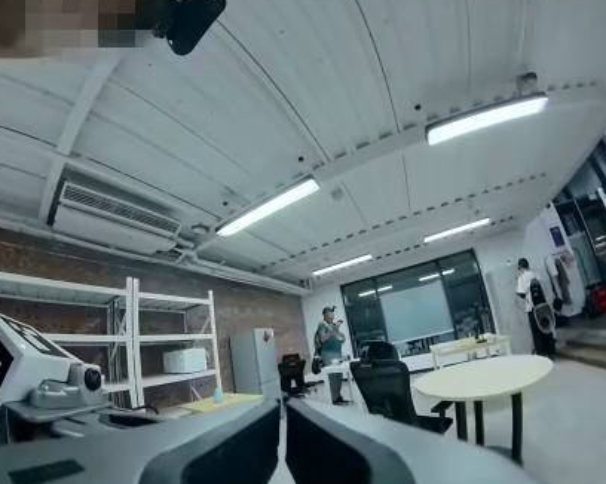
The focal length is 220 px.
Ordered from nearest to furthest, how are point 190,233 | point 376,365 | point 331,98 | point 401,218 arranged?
1. point 376,365
2. point 331,98
3. point 190,233
4. point 401,218

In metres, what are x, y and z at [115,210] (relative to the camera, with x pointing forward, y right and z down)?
(1.865, -1.874, -0.415)

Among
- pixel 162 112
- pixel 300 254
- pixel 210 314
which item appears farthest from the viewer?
pixel 300 254

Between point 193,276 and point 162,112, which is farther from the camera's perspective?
point 193,276

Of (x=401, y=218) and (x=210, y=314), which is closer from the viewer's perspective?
(x=210, y=314)

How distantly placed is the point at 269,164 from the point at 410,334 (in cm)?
519.6

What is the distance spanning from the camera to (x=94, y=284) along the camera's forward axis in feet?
6.45

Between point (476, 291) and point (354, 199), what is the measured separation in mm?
4228

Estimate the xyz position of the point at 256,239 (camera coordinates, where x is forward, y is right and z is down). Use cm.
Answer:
(378.3, -79.0, -5.0)

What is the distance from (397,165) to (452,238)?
12.363 feet

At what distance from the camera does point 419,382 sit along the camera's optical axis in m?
1.48

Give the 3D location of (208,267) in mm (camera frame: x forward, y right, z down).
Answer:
(3343, -1491, 378)

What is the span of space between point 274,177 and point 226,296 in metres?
2.46

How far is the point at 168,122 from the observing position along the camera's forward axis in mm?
1587

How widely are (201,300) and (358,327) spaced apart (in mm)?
4601

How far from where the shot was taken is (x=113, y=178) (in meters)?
1.76

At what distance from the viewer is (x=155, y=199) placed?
232.0 centimetres

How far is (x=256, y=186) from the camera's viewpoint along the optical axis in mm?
2581

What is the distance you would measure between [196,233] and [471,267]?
6170 mm

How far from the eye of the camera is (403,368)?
3.825 ft

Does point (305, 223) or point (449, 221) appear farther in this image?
point (449, 221)

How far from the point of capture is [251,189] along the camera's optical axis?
2.60m

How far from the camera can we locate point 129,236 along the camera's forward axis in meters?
2.19
